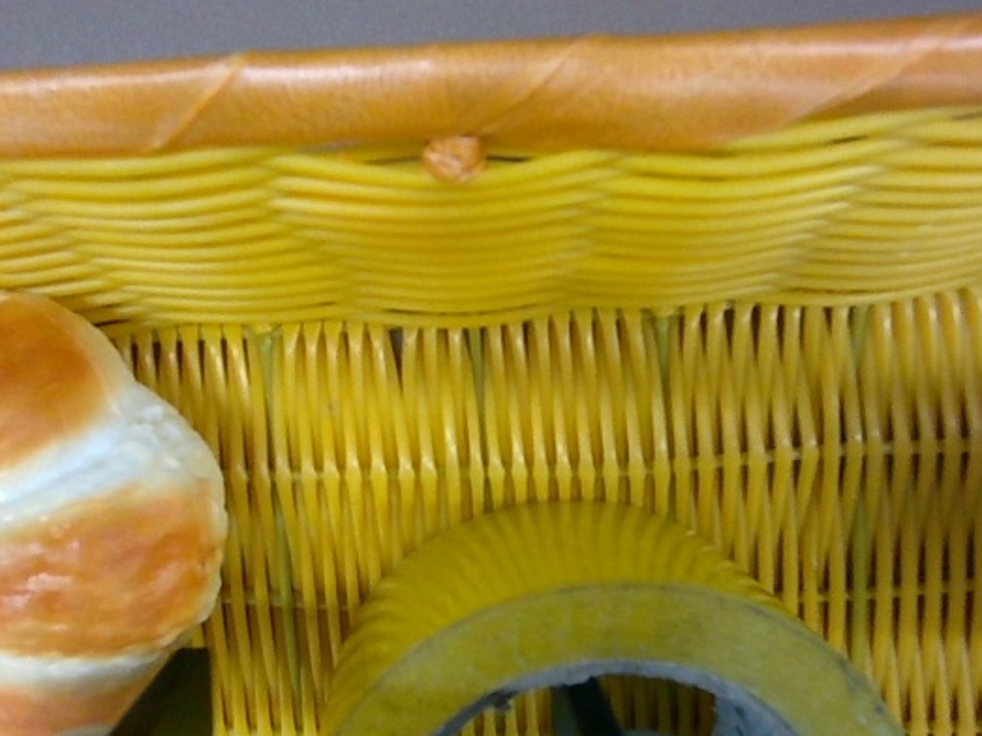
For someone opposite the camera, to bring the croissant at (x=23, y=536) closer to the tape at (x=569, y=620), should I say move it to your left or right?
left
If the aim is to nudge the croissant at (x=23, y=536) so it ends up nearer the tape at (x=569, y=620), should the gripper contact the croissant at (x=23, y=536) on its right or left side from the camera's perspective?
left
